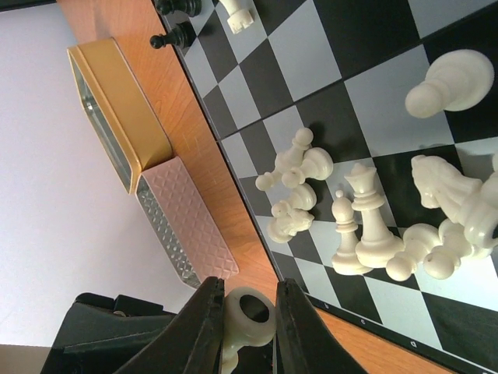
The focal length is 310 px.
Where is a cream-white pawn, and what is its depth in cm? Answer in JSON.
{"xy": [421, 238], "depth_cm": 11.0}
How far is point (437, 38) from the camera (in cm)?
8.4
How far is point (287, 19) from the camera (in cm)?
12.5
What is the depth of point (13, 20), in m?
0.634
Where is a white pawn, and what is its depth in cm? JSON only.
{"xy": [461, 77], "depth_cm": 7.5}
